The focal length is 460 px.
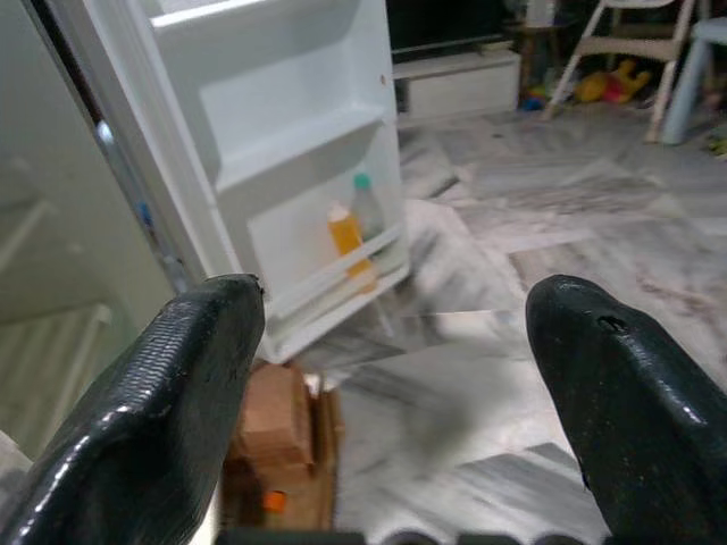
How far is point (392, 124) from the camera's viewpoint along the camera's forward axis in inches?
30.76

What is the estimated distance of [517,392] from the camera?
1030mm

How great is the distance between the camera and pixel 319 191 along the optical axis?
806 mm

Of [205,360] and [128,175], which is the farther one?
[128,175]

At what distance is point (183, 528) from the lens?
0.067 metres

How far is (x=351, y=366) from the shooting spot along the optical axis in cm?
114.5

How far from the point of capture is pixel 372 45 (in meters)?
0.714

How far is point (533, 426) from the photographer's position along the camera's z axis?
37.84 inches

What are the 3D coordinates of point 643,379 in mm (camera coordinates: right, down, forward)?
(39, 15, 65)

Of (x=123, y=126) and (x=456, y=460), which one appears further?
(x=456, y=460)

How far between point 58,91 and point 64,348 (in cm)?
32.7

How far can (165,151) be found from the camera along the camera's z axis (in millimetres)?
562

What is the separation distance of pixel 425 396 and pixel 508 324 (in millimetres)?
318

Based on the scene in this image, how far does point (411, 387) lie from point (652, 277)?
772 millimetres

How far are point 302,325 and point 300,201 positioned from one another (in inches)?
8.92

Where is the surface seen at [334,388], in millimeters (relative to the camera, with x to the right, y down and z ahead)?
(-77, 273, 1095)
